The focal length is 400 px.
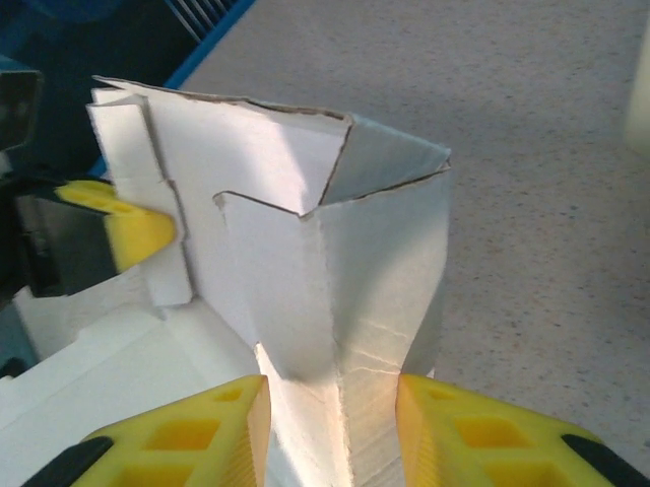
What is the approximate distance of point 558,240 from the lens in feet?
0.994

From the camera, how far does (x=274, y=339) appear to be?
0.093 metres

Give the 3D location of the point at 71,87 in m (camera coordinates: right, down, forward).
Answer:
(-0.392, -0.246, 0.604)

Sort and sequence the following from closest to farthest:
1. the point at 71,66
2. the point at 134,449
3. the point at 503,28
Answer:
the point at 134,449 → the point at 503,28 → the point at 71,66

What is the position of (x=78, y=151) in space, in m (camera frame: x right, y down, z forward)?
(-0.409, -0.158, 0.650)

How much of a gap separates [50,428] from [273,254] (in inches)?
8.75

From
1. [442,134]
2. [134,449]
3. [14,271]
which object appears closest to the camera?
[134,449]

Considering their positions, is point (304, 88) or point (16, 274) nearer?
point (16, 274)

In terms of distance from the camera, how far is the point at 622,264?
27.8 centimetres

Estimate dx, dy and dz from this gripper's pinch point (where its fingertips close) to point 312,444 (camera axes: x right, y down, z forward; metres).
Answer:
(-0.005, 0.016, 0.008)

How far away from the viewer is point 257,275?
88mm

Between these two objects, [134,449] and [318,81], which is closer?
[134,449]

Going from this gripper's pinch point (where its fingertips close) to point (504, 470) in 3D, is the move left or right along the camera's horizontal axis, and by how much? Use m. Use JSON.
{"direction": "right", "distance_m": 0.025}

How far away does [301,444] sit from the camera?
0.347 ft

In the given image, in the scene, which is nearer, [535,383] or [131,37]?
[535,383]

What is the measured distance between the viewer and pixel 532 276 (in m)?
0.300

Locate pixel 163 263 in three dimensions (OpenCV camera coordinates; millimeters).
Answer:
(-102, 10, 248)

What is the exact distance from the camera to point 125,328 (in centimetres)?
25.1

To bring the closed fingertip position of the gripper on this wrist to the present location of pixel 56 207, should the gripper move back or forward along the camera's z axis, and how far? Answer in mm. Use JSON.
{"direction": "forward", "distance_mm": 112}

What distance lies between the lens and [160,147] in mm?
215

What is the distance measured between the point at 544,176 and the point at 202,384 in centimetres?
30.7

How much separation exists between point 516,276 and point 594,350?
71 millimetres

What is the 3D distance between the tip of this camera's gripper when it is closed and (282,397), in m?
0.016

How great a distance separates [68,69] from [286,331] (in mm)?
692

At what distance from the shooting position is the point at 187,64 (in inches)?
26.89

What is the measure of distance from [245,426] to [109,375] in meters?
0.204

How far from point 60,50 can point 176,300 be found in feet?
1.761
